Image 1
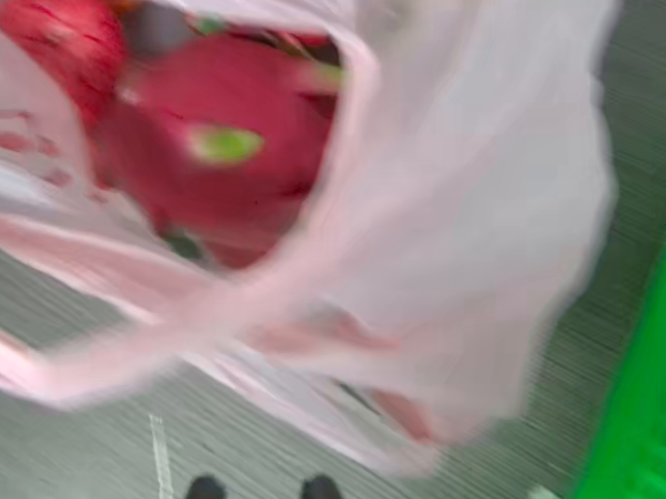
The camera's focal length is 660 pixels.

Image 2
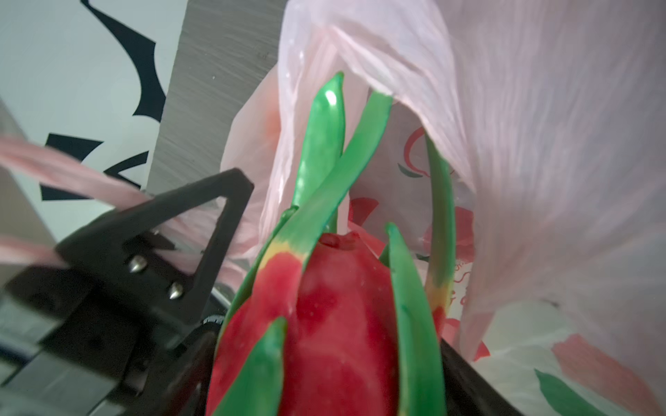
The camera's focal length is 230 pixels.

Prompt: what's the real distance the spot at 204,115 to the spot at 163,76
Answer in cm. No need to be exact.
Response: approximately 16 cm

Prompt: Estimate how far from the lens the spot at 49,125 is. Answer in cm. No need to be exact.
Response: approximately 32 cm

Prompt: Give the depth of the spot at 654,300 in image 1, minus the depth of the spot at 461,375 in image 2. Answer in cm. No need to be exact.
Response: 17 cm

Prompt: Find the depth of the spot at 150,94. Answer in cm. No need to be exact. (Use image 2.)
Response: approximately 40 cm

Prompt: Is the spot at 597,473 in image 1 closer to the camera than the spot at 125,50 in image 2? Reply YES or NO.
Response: YES

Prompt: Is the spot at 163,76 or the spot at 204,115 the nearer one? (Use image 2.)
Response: the spot at 204,115

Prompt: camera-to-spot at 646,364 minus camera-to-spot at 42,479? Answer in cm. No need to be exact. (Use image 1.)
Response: approximately -9 cm

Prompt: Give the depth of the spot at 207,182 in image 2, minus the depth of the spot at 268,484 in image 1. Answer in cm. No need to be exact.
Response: -21 cm

